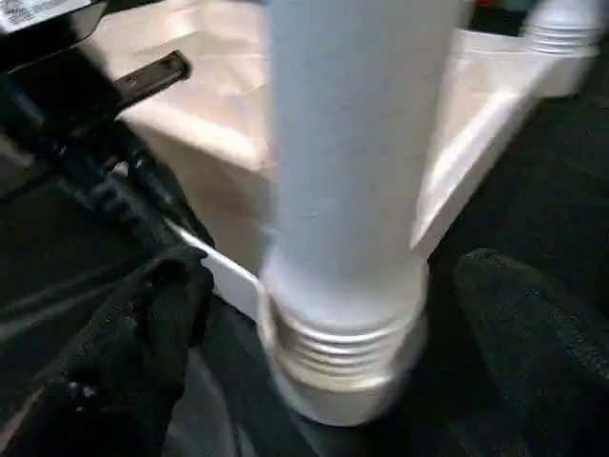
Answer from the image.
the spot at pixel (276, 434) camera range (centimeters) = 14
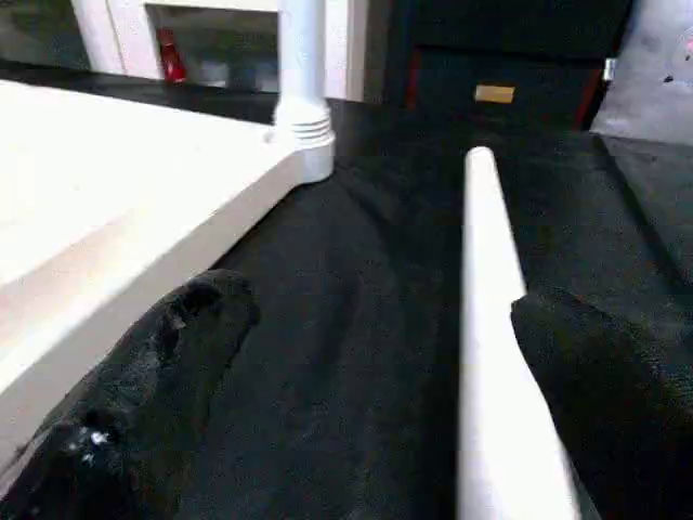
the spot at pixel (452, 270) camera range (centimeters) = 30
